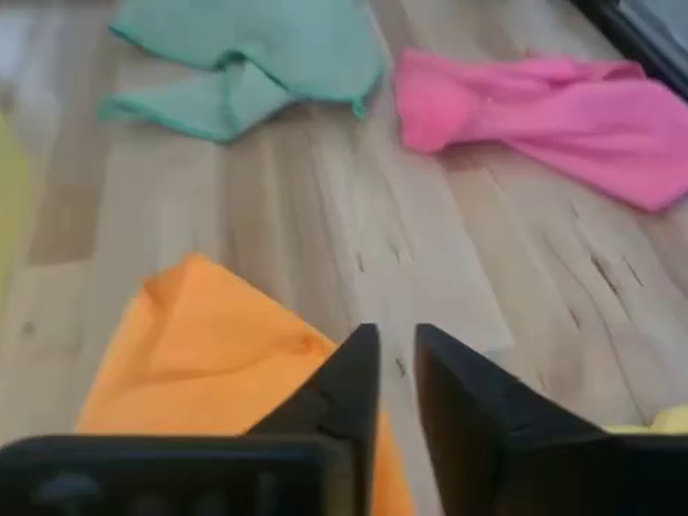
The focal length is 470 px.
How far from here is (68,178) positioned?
37.0 cm

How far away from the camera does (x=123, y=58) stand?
1.525 feet

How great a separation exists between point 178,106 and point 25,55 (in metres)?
0.207

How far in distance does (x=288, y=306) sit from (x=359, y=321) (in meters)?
0.047

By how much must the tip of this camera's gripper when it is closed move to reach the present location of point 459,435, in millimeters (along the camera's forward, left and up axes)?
(-36, -6, -9)

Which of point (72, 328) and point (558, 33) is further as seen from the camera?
point (558, 33)

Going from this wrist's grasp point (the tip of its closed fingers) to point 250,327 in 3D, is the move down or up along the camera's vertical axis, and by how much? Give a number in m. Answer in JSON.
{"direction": "down", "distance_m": 0.023}

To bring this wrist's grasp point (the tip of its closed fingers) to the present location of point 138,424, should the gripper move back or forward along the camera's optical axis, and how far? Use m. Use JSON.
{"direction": "forward", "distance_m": 0.131}

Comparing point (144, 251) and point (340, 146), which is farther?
point (340, 146)

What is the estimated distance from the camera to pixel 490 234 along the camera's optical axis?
331 mm

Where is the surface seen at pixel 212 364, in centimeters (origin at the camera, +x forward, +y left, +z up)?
(27.1, 7.6, -6.2)

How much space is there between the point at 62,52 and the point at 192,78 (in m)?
0.162

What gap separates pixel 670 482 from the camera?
1.38 inches

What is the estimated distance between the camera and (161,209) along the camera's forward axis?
0.350m

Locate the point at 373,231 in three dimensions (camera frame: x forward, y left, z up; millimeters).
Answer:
(335, -21, 19)

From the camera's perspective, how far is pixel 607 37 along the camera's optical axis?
0.475m

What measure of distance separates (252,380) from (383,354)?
0.255 feet

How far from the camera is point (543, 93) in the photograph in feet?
1.261

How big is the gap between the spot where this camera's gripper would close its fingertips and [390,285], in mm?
200

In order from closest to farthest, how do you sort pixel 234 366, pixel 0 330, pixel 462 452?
pixel 462 452, pixel 234 366, pixel 0 330

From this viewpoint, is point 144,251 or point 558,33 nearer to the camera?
point 144,251

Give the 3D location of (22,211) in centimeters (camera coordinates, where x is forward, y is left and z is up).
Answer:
(34.9, 24.0, 3.5)

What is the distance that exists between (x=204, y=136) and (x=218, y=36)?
0.404 feet

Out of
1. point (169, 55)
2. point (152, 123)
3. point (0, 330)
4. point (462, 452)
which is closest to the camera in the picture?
point (462, 452)

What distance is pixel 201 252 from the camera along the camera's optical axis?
326mm

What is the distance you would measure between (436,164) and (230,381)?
22.8 centimetres

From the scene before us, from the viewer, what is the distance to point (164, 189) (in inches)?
14.22
